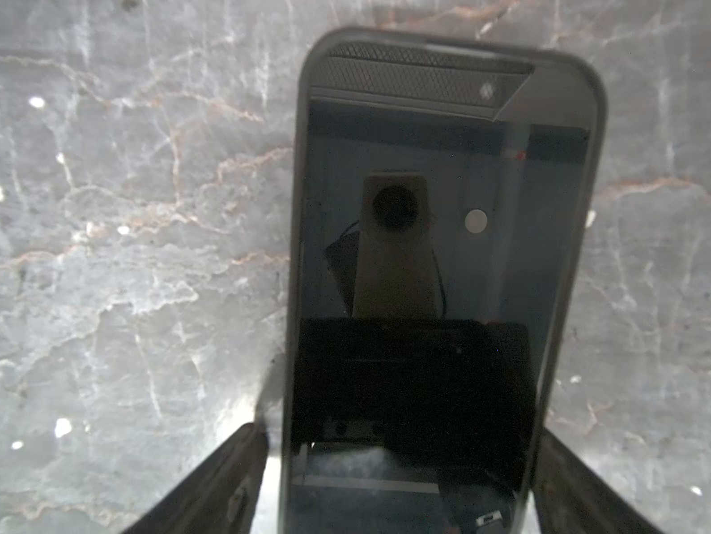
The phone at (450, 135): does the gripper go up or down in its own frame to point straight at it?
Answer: Up
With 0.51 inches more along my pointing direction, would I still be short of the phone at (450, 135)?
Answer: Yes
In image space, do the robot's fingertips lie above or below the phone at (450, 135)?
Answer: Below
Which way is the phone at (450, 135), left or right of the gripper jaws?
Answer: Right
